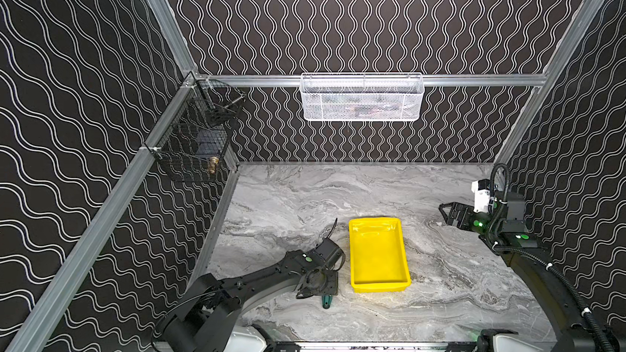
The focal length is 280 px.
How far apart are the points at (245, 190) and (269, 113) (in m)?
0.328
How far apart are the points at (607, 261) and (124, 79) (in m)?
1.284
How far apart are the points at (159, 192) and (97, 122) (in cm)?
24.8
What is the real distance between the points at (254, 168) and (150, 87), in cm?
50.2
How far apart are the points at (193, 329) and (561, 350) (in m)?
0.573
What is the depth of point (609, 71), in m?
0.722
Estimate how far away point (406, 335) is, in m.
0.801
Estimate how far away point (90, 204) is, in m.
0.578
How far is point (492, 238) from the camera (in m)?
0.636
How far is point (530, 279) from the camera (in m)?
0.534
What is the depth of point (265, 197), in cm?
111.6
